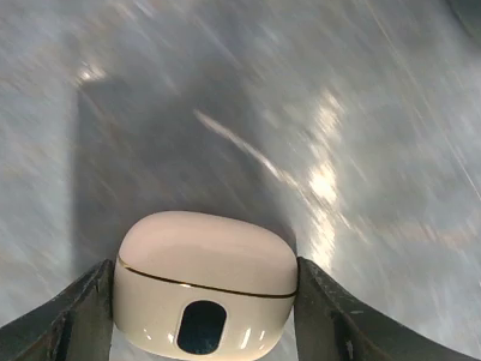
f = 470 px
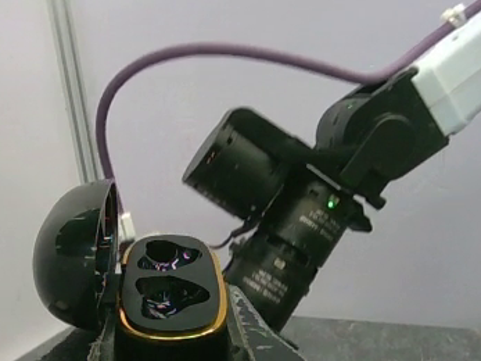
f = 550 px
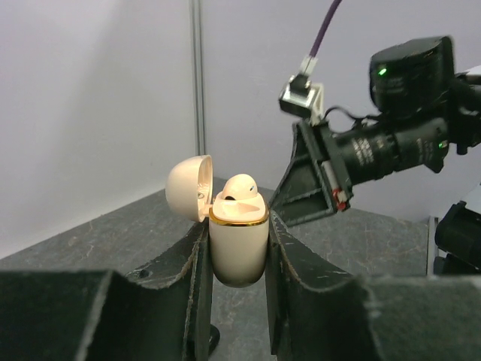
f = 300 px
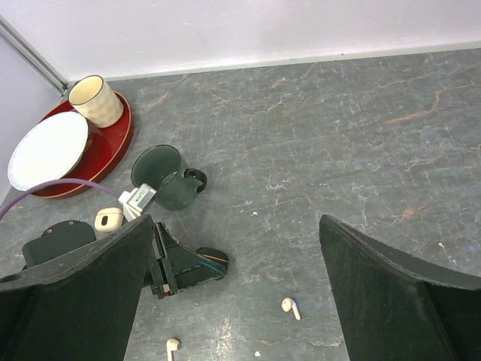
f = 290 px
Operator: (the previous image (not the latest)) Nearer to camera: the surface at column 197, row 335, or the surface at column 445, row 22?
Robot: surface at column 197, row 335
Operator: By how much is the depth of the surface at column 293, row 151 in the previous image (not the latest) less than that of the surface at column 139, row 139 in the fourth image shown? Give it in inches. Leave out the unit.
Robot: 13.3
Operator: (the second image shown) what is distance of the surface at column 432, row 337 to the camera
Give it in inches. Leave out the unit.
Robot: 29.2
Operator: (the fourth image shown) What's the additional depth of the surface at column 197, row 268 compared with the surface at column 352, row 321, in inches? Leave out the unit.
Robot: 11.8
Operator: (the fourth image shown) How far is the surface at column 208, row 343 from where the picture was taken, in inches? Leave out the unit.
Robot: 16.2
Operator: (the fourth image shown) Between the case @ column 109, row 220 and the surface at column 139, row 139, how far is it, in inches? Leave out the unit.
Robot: 7.8
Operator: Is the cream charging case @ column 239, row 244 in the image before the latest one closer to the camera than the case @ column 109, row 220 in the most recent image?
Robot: yes
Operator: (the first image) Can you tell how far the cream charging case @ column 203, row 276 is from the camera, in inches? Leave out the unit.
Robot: 4.9
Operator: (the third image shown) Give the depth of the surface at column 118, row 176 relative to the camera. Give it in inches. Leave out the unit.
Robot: 31.4
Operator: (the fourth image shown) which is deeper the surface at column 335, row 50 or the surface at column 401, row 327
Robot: surface at column 335, row 50
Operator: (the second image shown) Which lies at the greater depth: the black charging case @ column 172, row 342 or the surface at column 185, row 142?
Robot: surface at column 185, row 142
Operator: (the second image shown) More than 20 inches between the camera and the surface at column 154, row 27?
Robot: yes
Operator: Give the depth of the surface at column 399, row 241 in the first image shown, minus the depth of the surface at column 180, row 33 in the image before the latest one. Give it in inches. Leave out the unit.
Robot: -28.2
